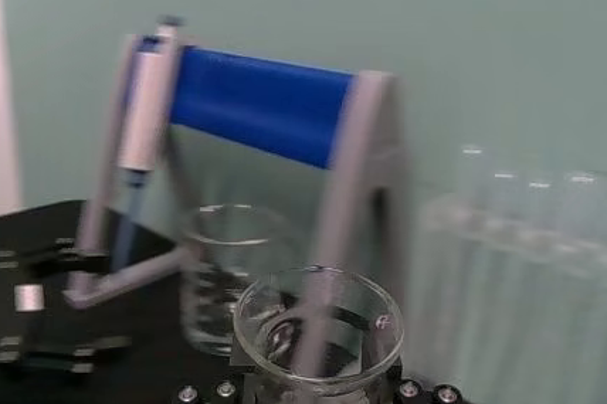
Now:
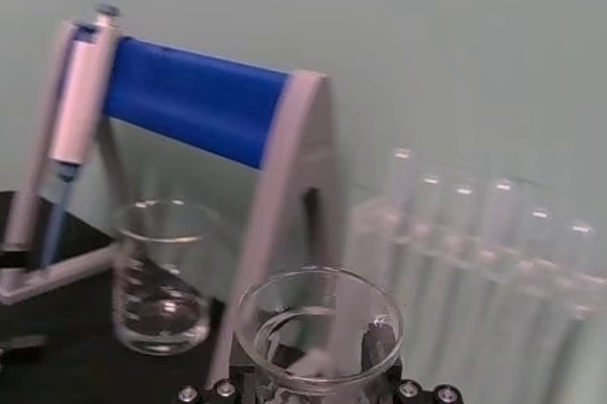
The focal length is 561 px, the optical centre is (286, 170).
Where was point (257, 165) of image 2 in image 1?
[325, 165]
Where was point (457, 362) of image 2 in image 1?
[534, 358]
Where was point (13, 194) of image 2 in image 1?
[82, 203]
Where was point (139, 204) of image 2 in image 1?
[204, 209]
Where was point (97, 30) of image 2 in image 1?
[160, 40]
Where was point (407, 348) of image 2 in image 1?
[480, 345]
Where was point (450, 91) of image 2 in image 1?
[518, 84]
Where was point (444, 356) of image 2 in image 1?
[520, 353]
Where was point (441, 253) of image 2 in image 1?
[516, 248]
